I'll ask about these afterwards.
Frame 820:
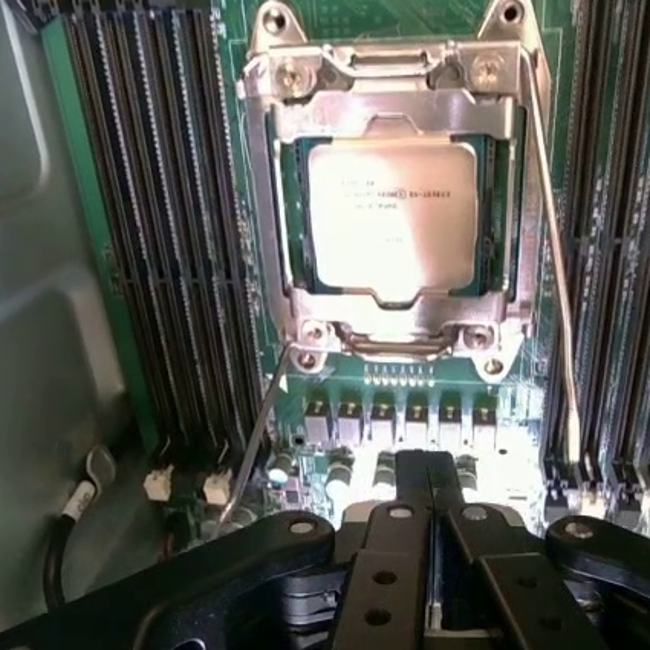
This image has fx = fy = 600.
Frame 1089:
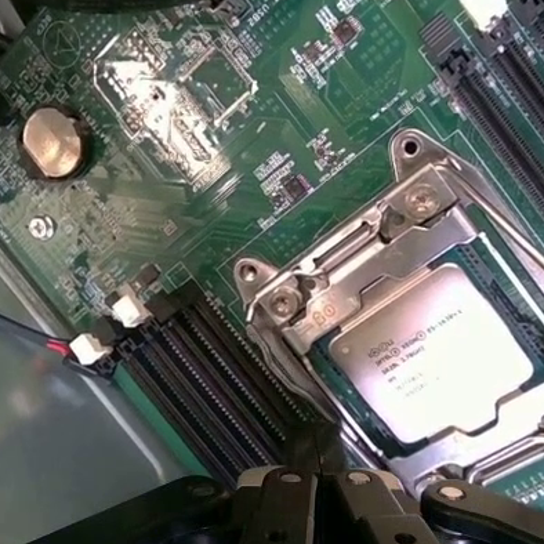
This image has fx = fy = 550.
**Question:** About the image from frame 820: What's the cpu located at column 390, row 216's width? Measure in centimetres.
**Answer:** 4.5 cm

